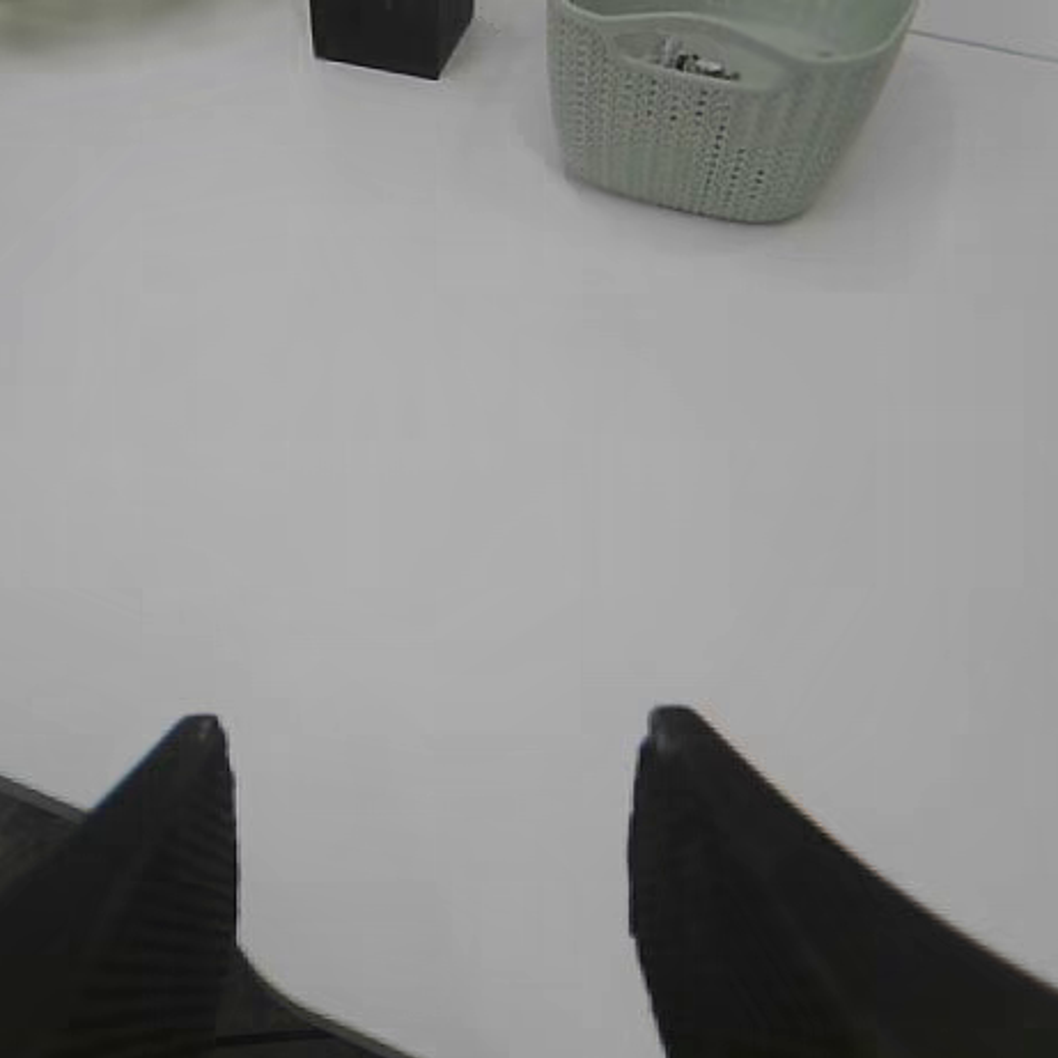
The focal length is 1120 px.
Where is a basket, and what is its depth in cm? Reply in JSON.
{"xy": [712, 129], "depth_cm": 48.6}
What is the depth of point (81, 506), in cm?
42.7
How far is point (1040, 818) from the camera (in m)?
0.352
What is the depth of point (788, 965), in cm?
7.6
